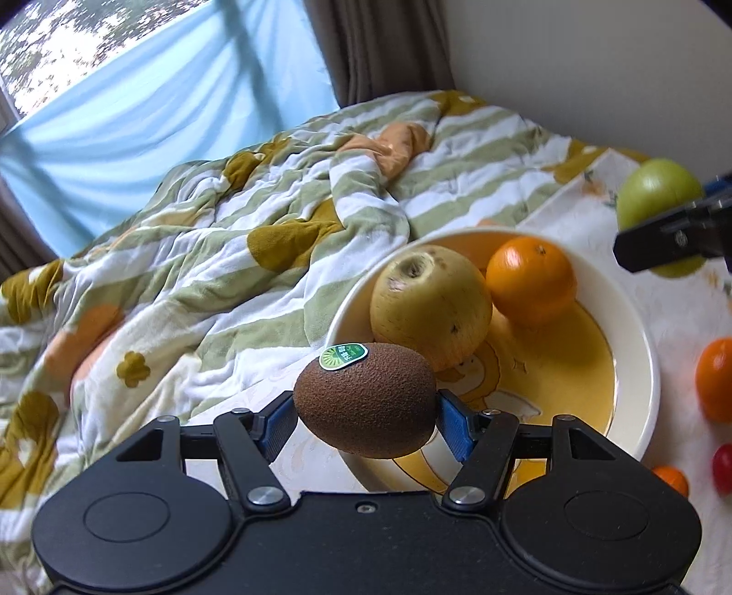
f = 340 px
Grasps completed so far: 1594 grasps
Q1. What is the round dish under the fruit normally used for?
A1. Holding or serving food.

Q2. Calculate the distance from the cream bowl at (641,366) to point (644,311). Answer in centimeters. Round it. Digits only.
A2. 8

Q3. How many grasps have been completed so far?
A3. So far, 1594 grasps have been completed.

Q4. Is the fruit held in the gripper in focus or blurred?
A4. The fruit held in the gripper is in focus, with its fuzzy skin clearly visible.

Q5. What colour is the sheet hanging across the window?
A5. The sheet hanging across the window is light blue.

